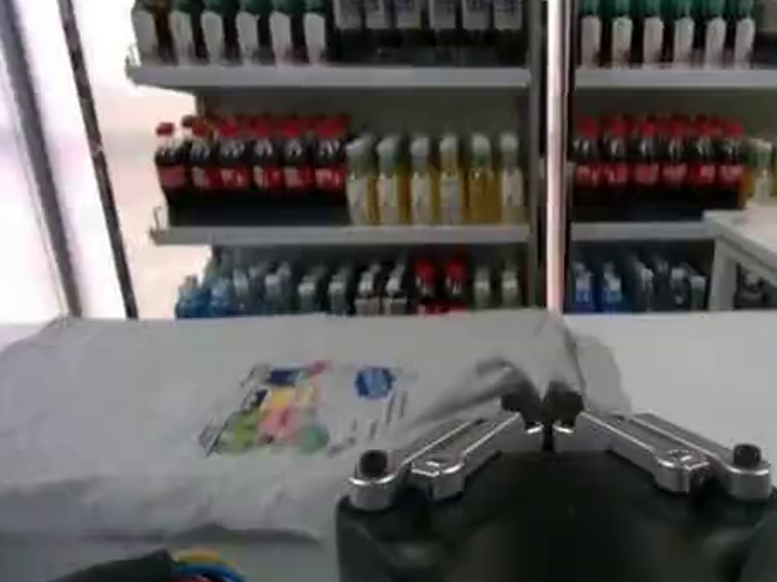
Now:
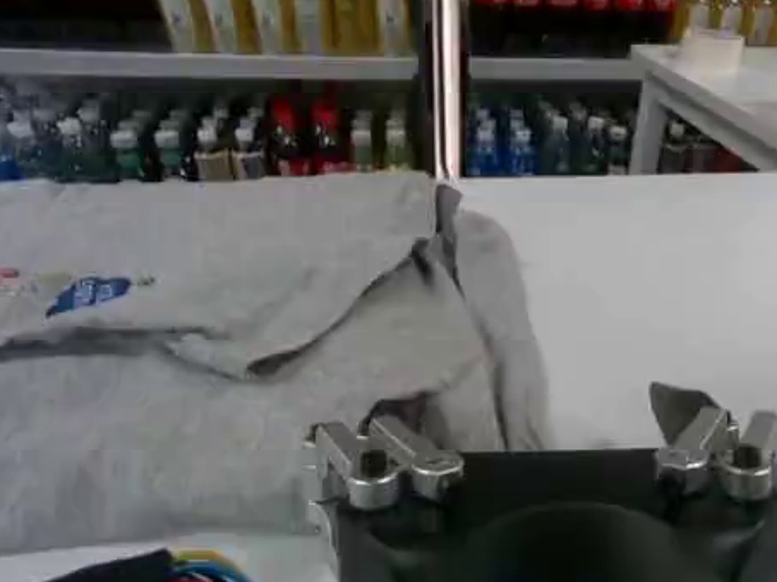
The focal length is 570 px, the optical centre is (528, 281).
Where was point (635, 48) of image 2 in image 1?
[706, 215]
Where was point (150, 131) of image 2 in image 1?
[324, 283]
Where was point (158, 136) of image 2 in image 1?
[331, 287]
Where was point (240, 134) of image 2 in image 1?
[390, 285]
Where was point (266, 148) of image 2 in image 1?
[408, 295]
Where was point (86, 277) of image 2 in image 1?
[364, 368]
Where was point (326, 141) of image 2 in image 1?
[455, 289]
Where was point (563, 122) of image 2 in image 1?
[649, 273]
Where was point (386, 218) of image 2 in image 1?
[530, 339]
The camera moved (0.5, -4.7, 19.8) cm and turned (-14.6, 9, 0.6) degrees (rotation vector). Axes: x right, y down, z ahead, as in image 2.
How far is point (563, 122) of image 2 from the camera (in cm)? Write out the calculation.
Same point in image 1: (649, 273)
Lens distortion: small
With the camera's turn undone = (649, 273) rotated by (14.6, -9, -0.6) degrees = (559, 125)
Disparity in x = 559 - 563 = -4 px, too small to triangulate
Depth ≈ 121.9 cm
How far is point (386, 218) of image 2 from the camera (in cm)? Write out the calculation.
Same point in image 1: (530, 339)
Lens distortion: small
With the camera's turn undone = (530, 339) rotated by (14.6, -9, -0.6) degrees = (439, 193)
Disparity in x = 439 - 386 = 53 px
Pixels from centre = 439 - 528 = -89 px
Depth = (focal length · move right - pixels from centre · move ahead) / disparity = (570 · 0.5 - (-89) · 19.8) / 53 = (285 - (-1762.2)) / 53 = 2047.2 / 53 = 38.6 cm
